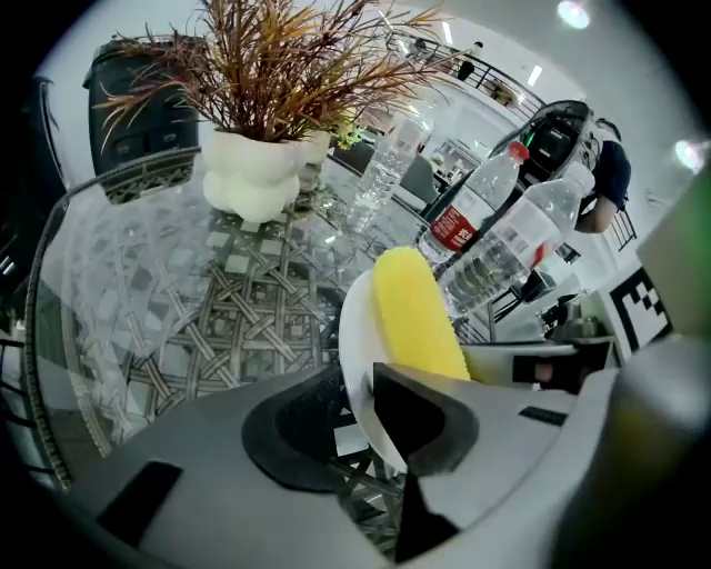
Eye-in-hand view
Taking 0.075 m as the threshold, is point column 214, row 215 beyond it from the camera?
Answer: Yes.
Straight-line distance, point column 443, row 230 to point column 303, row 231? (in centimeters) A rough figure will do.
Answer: 21 cm.
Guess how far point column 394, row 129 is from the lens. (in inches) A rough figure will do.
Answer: 8 in.
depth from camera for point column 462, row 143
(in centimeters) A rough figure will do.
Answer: 260 cm.
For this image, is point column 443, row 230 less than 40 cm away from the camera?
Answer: Yes.
